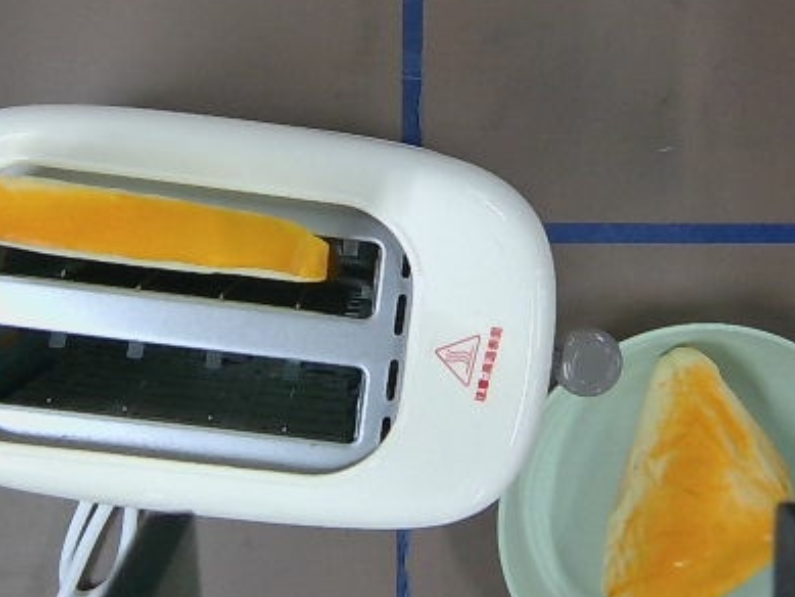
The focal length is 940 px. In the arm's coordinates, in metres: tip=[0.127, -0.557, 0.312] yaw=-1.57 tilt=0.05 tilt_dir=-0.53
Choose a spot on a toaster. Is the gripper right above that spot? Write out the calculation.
Toaster: at (370, 397)
Going straight down, the gripper lands at: (436, 343)
Error right in the picture ≈ -0.022 m
Error up in the picture ≈ -0.019 m
Picture right, in the arm's axes = (cos(yaw), sin(yaw)) = (cos(-1.57), sin(-1.57)) = (0.001, -1.000)
Picture up, in the arm's axes = (-sin(yaw), cos(yaw)) = (1.000, 0.001)
Move = error right · picture right + error up · picture up = -0.022 · (0.001, -1.000) + (-0.019) · (1.000, 0.001) = (-0.019, 0.022) m
New position = tip + move = (0.127, -0.557) + (-0.019, 0.022) = (0.108, -0.535) m
Length of the move = √((-0.019)² + 0.022²) = 0.029 m
Lined up (within 0.02 m)? 0.029 ≥ 0.02, so no
